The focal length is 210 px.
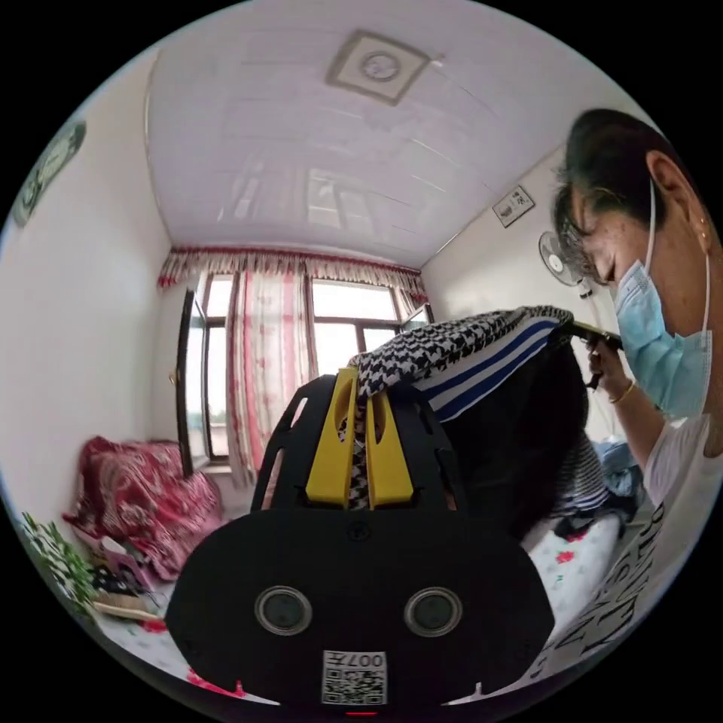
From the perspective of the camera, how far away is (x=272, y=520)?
46 mm

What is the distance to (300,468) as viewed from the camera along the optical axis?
0.066 m

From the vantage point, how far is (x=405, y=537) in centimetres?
4.4

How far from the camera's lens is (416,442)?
78 millimetres

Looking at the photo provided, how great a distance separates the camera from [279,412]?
213.7cm

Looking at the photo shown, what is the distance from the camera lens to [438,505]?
0.057 meters

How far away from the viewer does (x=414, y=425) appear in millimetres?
85

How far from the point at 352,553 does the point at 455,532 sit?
0.028m

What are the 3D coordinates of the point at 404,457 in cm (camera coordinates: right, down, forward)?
(1.4, 3.3, 7.2)

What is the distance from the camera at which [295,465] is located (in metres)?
0.067

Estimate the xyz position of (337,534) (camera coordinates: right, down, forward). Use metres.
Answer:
(-0.008, 0.044, 0.045)

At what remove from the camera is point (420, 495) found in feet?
0.198

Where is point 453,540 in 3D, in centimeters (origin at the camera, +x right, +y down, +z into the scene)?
(2.3, 4.7, 4.3)

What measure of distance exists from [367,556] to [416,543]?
13 mm
